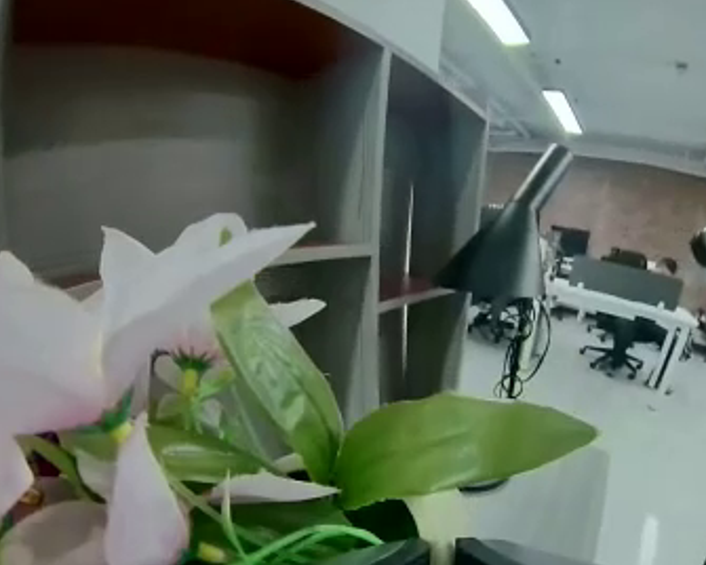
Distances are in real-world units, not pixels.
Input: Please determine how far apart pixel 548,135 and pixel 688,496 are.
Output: 4.66 metres
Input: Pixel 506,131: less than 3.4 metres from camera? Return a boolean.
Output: false
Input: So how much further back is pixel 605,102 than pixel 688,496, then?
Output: 2.09 metres
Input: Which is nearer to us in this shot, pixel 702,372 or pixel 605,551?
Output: pixel 605,551
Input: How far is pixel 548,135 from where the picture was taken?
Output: 4.01 metres
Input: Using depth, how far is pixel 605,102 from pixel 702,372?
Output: 3.22 metres
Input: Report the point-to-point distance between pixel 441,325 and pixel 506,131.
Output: 4.74 metres
